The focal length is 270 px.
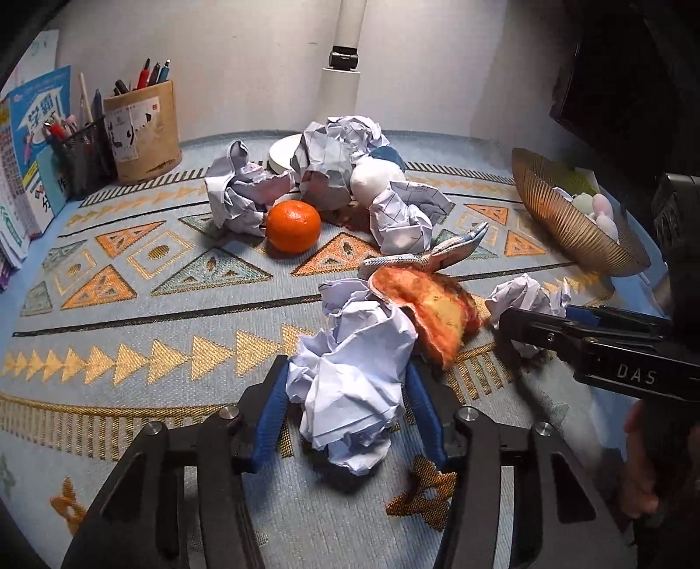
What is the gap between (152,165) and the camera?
232mm

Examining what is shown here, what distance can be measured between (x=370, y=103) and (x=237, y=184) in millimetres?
295

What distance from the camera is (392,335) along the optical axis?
0.101 metres

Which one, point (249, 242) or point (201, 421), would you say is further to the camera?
point (249, 242)

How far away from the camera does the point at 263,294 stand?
16.1 cm

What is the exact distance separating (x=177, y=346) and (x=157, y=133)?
0.853 ft

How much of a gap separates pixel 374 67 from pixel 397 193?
265 mm

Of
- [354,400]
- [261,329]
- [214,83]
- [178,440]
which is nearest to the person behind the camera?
[178,440]

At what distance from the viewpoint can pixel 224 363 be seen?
128 millimetres

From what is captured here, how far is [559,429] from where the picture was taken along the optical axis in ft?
0.392

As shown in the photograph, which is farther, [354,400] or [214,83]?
[214,83]

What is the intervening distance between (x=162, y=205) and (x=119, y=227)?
2.00 inches

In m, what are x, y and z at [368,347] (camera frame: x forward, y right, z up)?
(0.102, 0.008, -0.021)

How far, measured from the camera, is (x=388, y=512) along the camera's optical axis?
0.297ft

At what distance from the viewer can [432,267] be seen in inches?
4.93

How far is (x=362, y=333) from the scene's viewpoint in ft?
0.334

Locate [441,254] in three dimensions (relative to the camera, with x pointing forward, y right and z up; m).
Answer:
(0.119, 0.044, 0.018)
